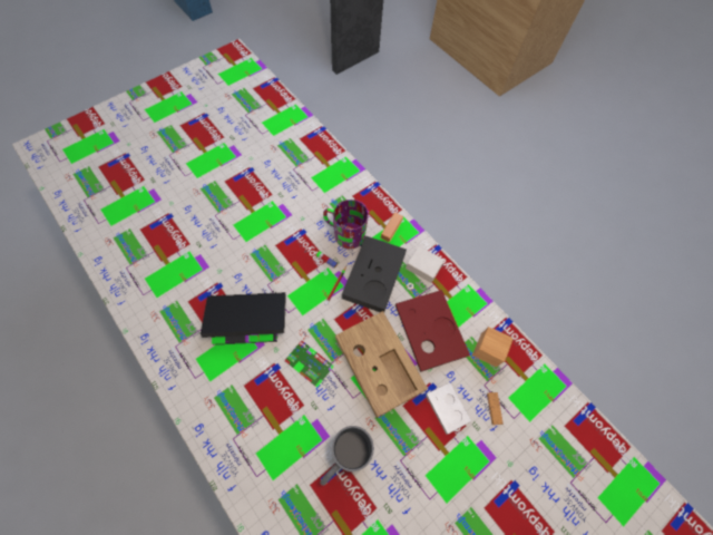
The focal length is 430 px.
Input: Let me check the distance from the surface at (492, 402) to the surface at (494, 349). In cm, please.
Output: 10.2 centimeters
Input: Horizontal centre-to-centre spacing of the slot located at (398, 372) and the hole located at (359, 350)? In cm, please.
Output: 8.6 centimeters
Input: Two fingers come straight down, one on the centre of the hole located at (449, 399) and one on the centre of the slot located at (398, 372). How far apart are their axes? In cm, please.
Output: 10.9 centimeters
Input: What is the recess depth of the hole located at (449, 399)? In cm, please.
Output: 0.5 centimeters
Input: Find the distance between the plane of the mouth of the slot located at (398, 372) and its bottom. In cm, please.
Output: 2.1 centimeters
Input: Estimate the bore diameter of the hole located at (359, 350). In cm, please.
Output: 2.4 centimeters
